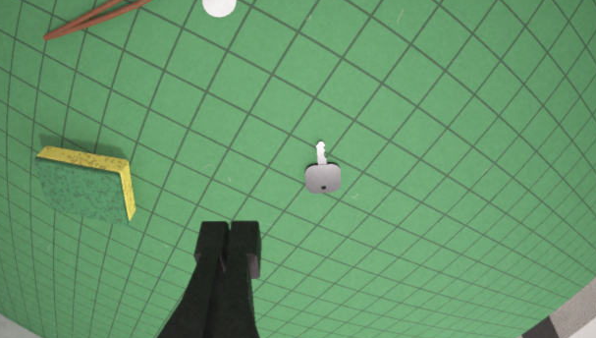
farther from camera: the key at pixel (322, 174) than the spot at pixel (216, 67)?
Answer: yes
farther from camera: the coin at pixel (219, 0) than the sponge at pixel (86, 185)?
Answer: no
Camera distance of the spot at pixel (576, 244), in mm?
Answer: 352 mm
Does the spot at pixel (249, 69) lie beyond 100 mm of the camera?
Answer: yes
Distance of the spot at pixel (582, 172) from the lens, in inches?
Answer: 10.9 in
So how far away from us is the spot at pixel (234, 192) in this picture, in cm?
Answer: 27.7 cm
